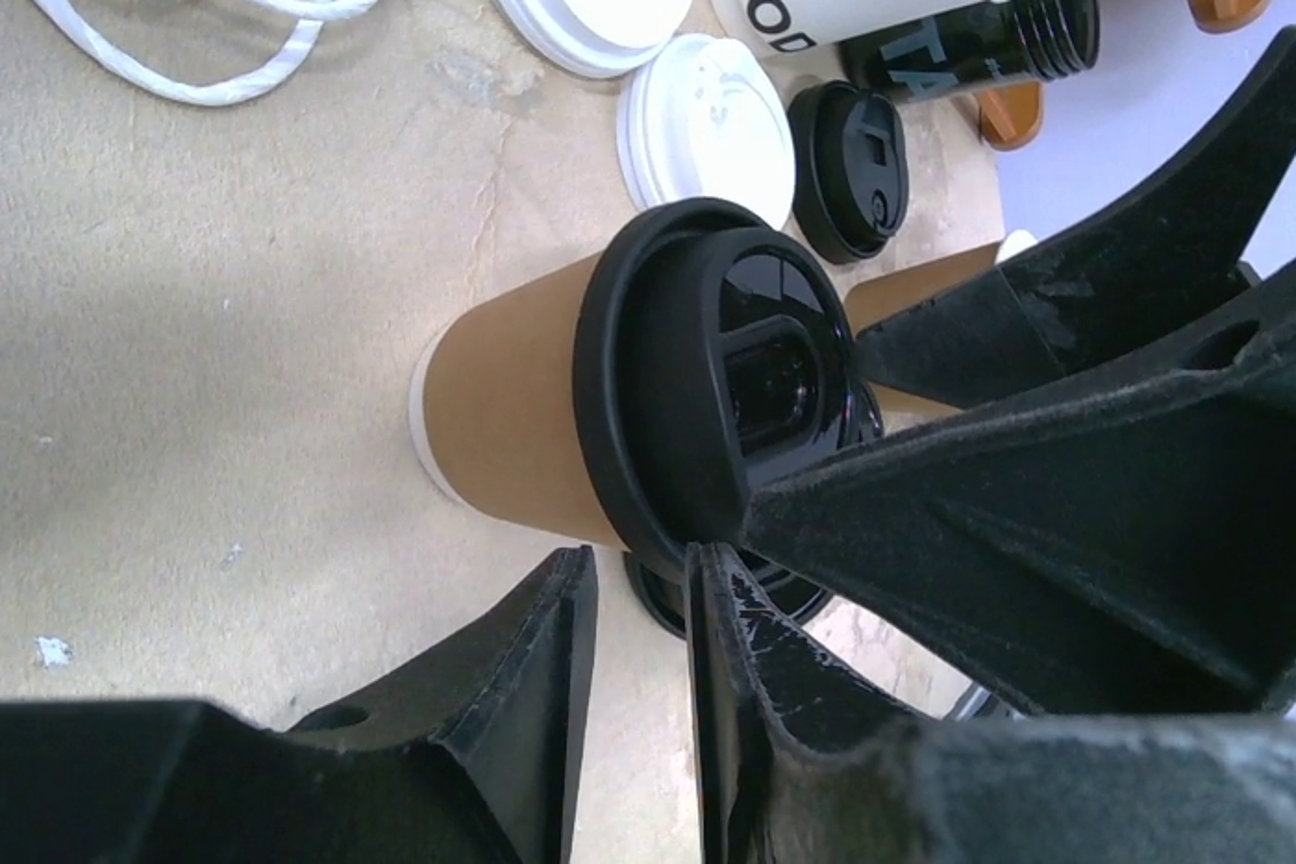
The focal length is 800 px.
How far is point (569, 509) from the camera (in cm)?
18.0
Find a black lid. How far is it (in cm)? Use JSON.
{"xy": [850, 161], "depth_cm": 37.0}
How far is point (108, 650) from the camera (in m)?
0.17
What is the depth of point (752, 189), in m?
0.32
